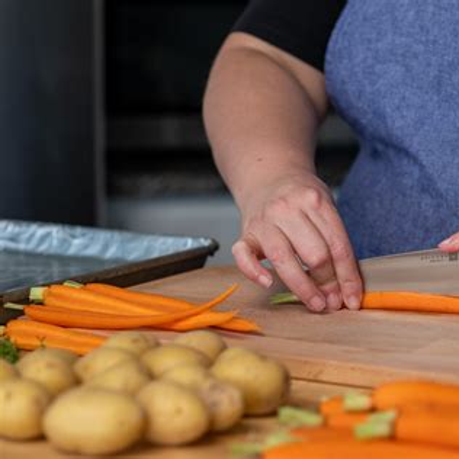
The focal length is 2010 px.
Input: Estimate depth: the potato @ column 253, row 378. Report lengths in metres.
Output: Approximately 1.44 m
Input: Please compute the straight-line distance between the orange carrot @ column 131, row 307 and the potato @ column 253, row 378. Report lengths in metres.
Output: Approximately 0.32 m
Input: Farther one, pixel column 47, row 384 or pixel column 392, row 311?
Output: Pixel column 392, row 311
Input: how far away is the whole carrot @ column 421, row 304 from the camera in this shot
Report lengths in metres.
Output: Approximately 1.82 m
Input: Tell me the distance from the viewpoint to the orange carrot @ column 131, row 307. Report lengths in metres.
Output: Approximately 1.74 m
